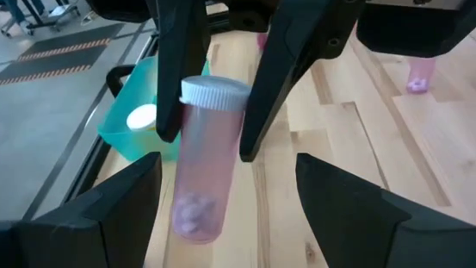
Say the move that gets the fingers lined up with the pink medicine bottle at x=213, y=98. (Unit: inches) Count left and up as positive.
+0.3, +1.2
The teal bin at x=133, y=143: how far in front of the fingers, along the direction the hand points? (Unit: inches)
9.1
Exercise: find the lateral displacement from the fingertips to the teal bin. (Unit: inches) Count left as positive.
+4.0
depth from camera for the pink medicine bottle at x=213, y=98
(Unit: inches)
3.5
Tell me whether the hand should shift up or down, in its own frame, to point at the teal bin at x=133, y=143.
down
